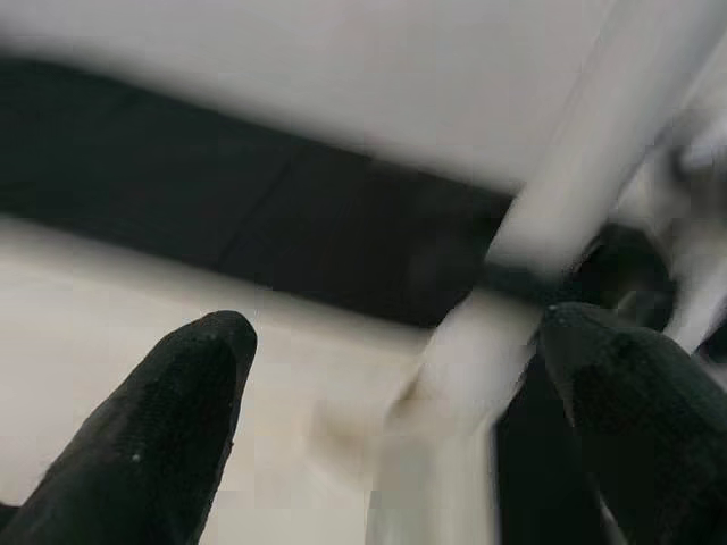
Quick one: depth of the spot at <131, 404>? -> It's 0.065 metres away.
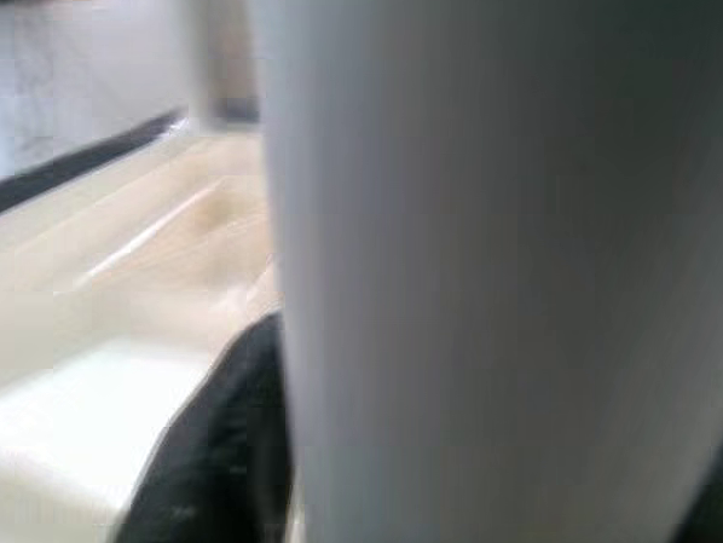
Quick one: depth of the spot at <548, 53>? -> It's 0.038 metres away.
